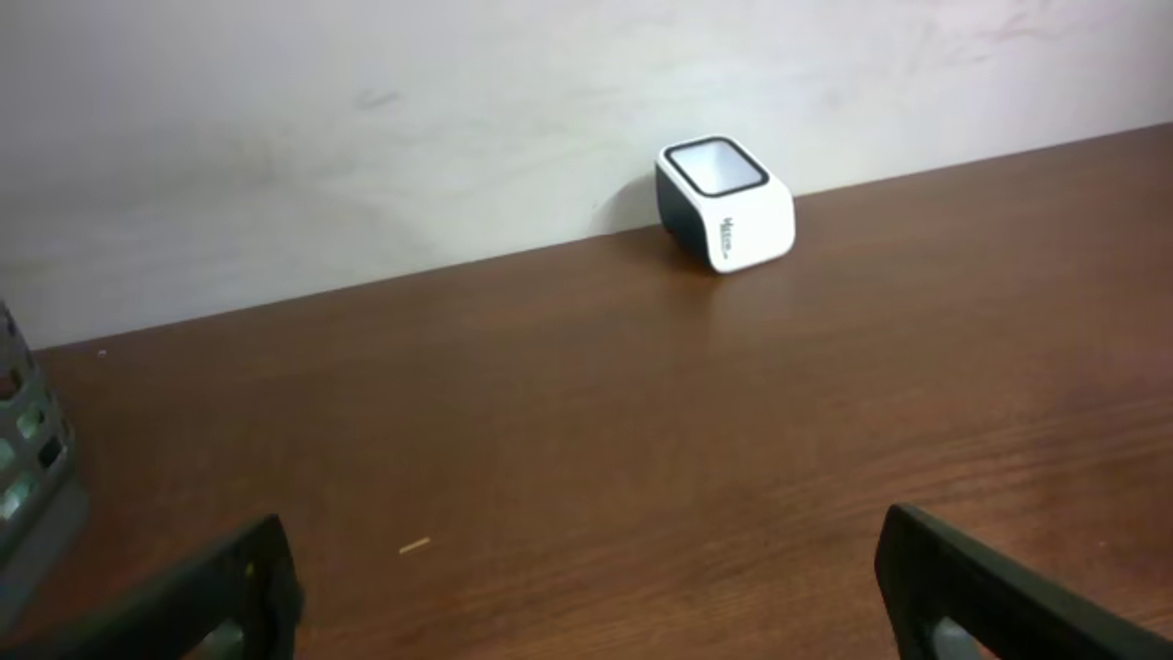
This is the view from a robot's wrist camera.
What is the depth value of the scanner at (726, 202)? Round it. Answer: 51 cm
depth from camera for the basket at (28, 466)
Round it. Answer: 32 cm
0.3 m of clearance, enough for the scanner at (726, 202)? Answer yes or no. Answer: Yes
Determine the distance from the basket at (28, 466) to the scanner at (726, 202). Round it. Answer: 50 cm
